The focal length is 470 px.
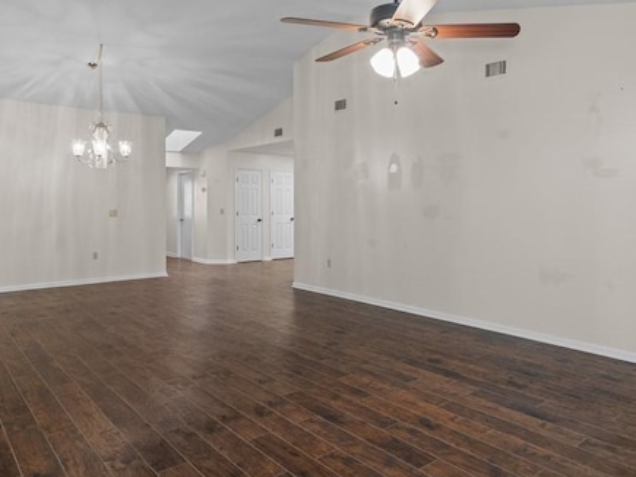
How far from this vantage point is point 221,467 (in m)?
2.43

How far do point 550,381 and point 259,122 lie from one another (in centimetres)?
744

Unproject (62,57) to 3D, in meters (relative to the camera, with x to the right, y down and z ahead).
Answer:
(-3.05, -2.18, 5.84)

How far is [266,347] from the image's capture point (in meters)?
4.37

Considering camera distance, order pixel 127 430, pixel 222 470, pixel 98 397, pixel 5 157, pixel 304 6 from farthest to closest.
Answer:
pixel 5 157 > pixel 304 6 > pixel 98 397 > pixel 127 430 > pixel 222 470

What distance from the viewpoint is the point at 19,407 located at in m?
3.23

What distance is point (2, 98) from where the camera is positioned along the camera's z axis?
7.18 meters

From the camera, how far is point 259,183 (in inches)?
430

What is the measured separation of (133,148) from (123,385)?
5834mm

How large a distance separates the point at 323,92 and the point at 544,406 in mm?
5091

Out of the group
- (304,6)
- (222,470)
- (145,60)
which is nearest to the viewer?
(222,470)

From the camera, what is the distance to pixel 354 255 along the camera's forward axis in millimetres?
6358

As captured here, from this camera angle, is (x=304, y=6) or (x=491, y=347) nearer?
(x=491, y=347)

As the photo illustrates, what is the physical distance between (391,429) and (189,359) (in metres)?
2.01

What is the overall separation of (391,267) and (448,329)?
1261 mm

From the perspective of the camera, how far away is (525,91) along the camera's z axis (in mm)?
4379

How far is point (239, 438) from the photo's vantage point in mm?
2719

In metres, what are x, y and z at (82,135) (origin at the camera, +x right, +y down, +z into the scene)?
(-3.79, -1.68, 7.93)

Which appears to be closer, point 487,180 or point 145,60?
point 487,180

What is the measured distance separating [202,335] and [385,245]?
2436mm

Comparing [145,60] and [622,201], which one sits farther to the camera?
[145,60]

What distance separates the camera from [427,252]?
5406 mm

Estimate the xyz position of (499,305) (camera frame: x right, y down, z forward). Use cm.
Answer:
(185, 67, 471)
